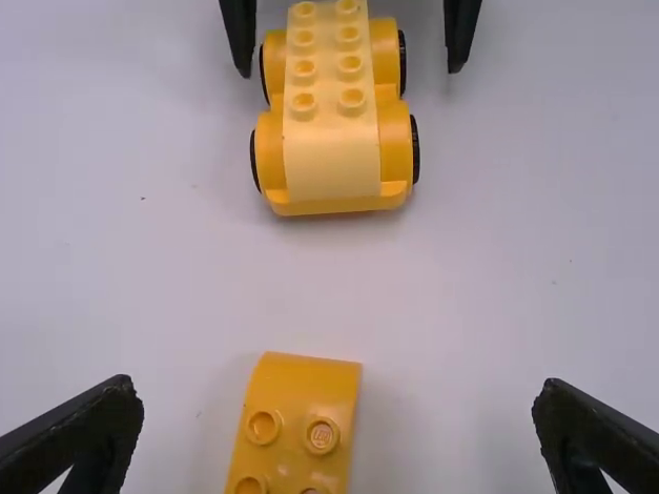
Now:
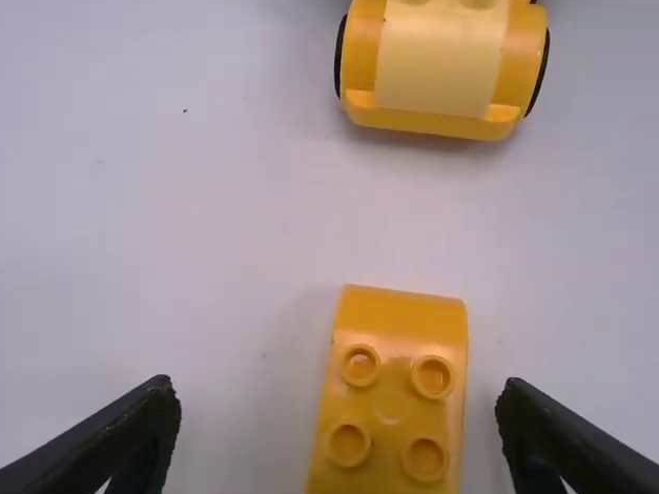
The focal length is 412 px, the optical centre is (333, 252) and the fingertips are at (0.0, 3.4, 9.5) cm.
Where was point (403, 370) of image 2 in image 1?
[298, 429]
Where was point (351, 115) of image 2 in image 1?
[270, 207]
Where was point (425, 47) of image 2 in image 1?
[318, 154]
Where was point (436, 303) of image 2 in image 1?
[332, 368]
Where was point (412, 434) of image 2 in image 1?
[301, 484]
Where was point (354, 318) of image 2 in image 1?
[264, 385]
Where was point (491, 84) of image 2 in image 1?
[377, 169]
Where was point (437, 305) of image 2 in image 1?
[333, 370]
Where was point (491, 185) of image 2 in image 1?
[393, 250]
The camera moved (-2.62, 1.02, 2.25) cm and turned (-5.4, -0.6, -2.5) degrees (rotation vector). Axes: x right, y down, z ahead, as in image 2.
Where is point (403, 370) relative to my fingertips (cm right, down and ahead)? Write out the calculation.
Same point in image 1: (298, 429)
Lens distortion: small
With the camera's turn undone = (298, 429) rotated by (5.4, 0.6, 2.5) degrees = (297, 383)
Disparity in x = 297 - 403 = -106 px
Pixels from centre = 297 - 333 = -36 px
Depth = (focal length * move right - pixels from centre * move ahead) / disparity = (412 * (-2.62) - (-36) * 2.25) / (-106) = (-1079.44 - (-81)) / (-106) = -998.44 / (-106) = 9.4 cm
Right of the camera = (x - centre x) * depth / focal length = (403 - 333) * 9.4 / 412 = 1.6 cm
Down from the camera = (y - centre y) * depth / focal length = (370 - 252) * 9.4 / 412 = 2.7 cm
From the fingertips = (right, down, depth) - fingertips = (1.6, 2.7, 9.4) - (0.0, 3.4, 9.5) = (1.6, -0.7, -0.1) cm
Between the fingers? yes
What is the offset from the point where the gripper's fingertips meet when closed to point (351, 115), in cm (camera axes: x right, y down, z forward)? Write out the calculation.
Same point in image 1: (270, 207)
Lens distortion: small
With the camera's turn undone = (270, 207) rotated by (5.4, 0.6, 2.5) degrees = (276, 165)
Disparity in x = 276 - 351 = -75 px
Pixels from centre = 276 - 333 = -57 px
Depth = (focal length * move right - pixels from centre * move ahead) / disparity = (412 * (-2.62) - (-57) * 2.25) / (-75) = (-1079.44 - (-128.25)) / (-75) = -951.19 / (-75) = 12.7 cm
Right of the camera = (x - centre x) * depth / focal length = (351 - 333) * 12.7 / 412 = 0.6 cm
Down from the camera = (y - centre y) * depth / focal length = (115 - 252) * 12.7 / 412 = -4.2 cm
From the fingertips = (right, down, depth) - fingertips = (0.6, -4.2, 12.7) - (0.0, 3.4, 9.5) = (0.6, -7.6, 3.2) cm
Between the fingers? no
